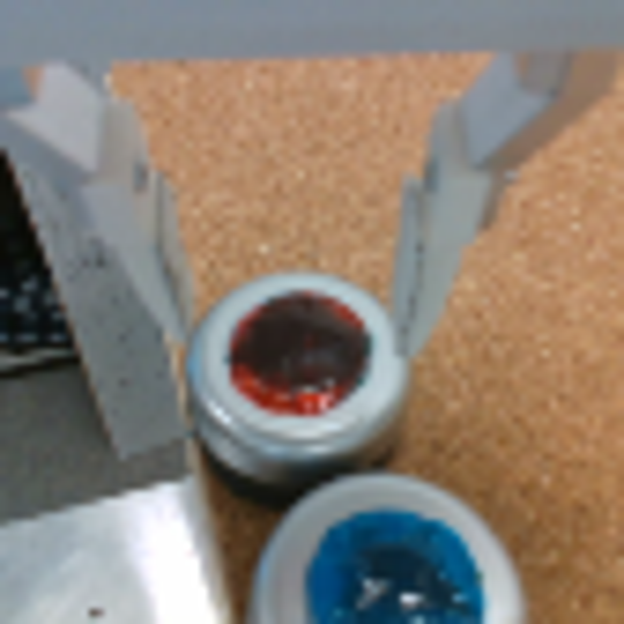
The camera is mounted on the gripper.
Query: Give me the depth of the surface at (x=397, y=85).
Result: 14.6 inches from the camera.
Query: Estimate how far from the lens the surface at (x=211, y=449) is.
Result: The camera is 9.2 inches from the surface at (x=211, y=449).
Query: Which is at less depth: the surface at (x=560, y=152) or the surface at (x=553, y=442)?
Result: The nearer one is the surface at (x=553, y=442).
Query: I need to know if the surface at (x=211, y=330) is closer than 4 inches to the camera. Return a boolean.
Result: false
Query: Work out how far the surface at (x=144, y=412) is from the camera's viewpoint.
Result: The surface at (x=144, y=412) sits about 57.7 inches away.
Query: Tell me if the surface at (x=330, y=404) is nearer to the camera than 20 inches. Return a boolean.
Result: true
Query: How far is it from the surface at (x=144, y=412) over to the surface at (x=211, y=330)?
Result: That's roughly 50.3 inches.
